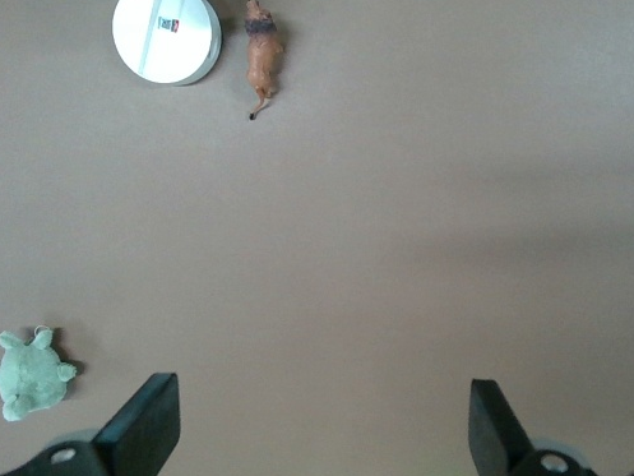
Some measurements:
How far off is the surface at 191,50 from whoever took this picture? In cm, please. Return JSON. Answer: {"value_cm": 57.9}
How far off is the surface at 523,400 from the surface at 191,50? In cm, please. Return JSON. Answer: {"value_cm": 61.7}
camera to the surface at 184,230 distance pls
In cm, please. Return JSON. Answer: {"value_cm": 66.2}
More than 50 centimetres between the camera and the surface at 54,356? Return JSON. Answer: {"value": true}
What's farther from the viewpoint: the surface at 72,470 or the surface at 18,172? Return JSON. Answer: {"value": "surface at 18,172"}
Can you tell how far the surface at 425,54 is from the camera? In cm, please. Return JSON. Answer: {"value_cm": 57.5}
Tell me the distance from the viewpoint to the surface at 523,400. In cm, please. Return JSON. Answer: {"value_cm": 65.7}
